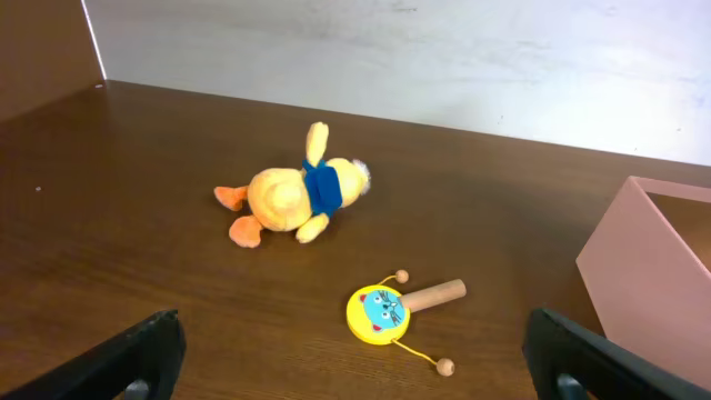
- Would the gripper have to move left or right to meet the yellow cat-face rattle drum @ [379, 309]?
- right
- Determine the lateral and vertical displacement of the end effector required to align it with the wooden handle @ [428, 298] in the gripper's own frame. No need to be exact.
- 6 cm right, 13 cm down
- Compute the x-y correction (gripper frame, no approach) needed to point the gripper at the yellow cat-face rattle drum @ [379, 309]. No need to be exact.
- 2 cm right, 13 cm down
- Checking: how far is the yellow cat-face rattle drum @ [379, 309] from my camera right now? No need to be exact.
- about 28 cm
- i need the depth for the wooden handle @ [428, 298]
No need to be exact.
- about 30 cm
